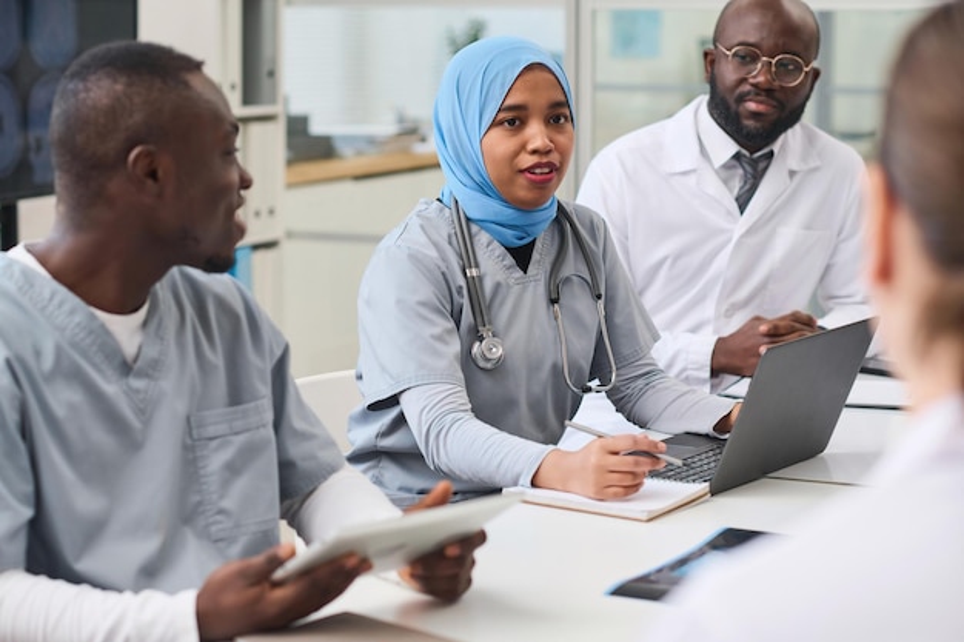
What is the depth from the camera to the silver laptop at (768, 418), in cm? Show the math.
Opposite edges: (684, 482), (869, 320)
Physical span across the view ≈ 31.1 cm
Apparent span = sqrt((869 - 684)^2 + (482 - 320)^2) = 246 px
Focal length ≈ 1440 px
Distance = focal length * physical span / apparent span = 1440 * 31.1 / 246 = 182.0 cm
